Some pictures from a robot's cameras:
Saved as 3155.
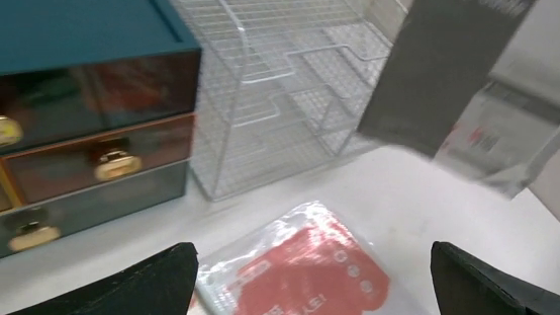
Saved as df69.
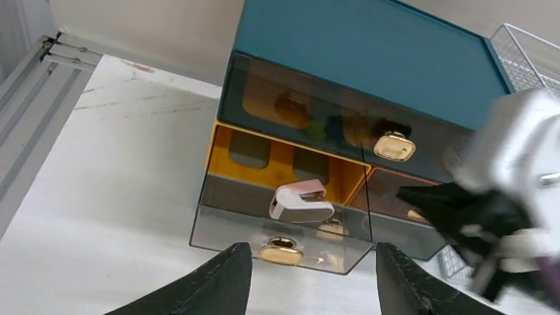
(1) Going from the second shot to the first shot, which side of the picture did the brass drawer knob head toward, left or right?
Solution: left
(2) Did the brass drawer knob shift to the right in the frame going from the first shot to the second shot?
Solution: yes
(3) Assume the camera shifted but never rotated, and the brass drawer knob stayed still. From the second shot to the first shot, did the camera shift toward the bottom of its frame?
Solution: yes
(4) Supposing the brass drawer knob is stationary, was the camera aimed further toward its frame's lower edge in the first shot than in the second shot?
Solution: yes
